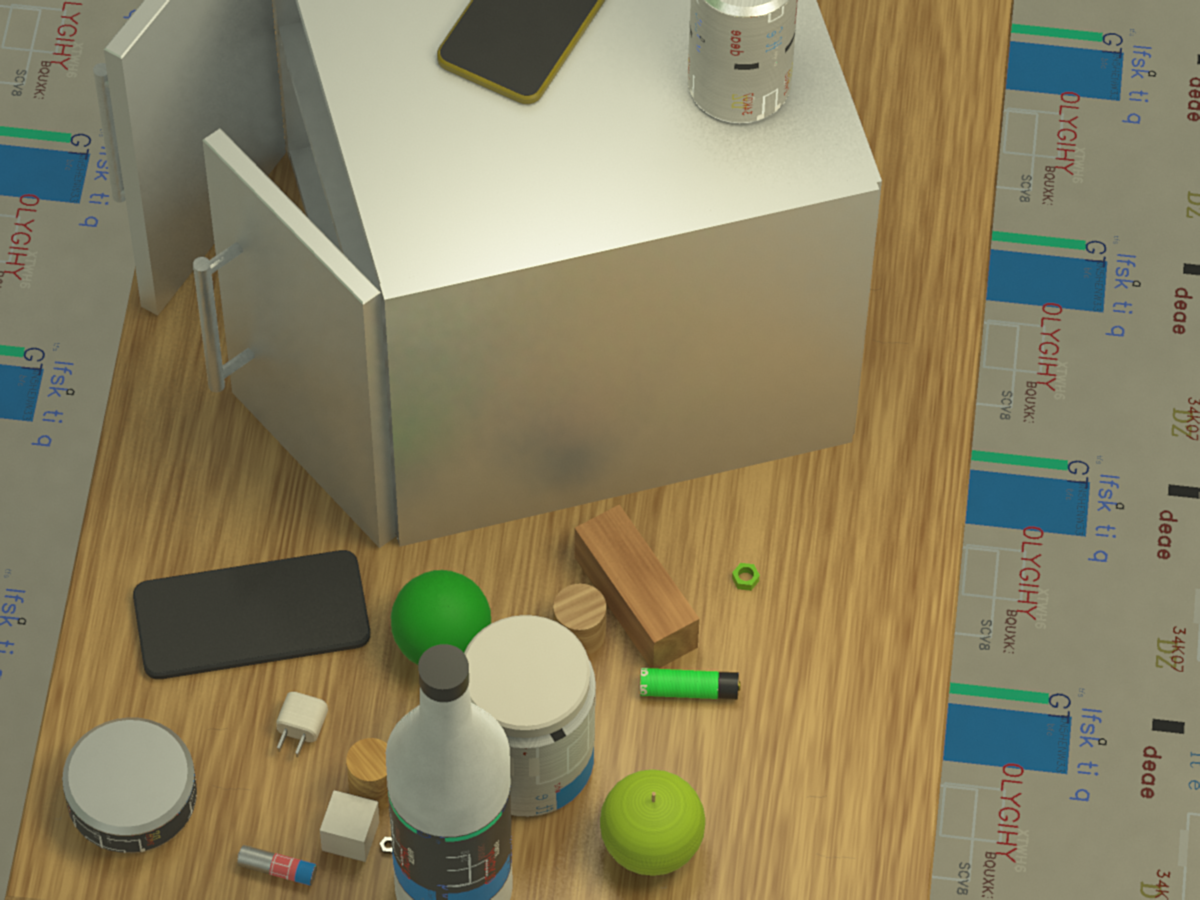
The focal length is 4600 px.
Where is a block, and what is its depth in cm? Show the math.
Position in the image: (349, 826)
Opposite edges: (341, 855), (357, 797)
Size in the image = √((357 − 341)² + (855 − 797)²) = 60 px
Actual size ≈ 3.9 cm
Distance = focal length × actual size / size in the image = 4600 × 3.9 / 60 = 299.0 cm
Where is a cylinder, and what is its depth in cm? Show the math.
Position in the image: (582, 614)
Opposite edges: (561, 590), (604, 634)
Size in the image = √((604 − 561)² + (634 − 590)²) = 62 px
Actual size ≈ 4.1 cm
Distance = focal length × actual size / size in the image = 4600 × 4.1 / 62 = 304.2 cm
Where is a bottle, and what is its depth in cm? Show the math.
Position in the image: (449, 790)
Opposite edges: (387, 773), (509, 771)
Size in the image = √((509 − 387)² + (773 − 771)²) = 122 px
Actual size ≈ 7.4 cm
Distance = focal length × actual size / size in the image = 4600 × 7.4 / 122 = 279.0 cm
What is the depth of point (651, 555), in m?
3.053
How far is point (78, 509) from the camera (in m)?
4.063
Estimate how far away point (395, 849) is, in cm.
289.4
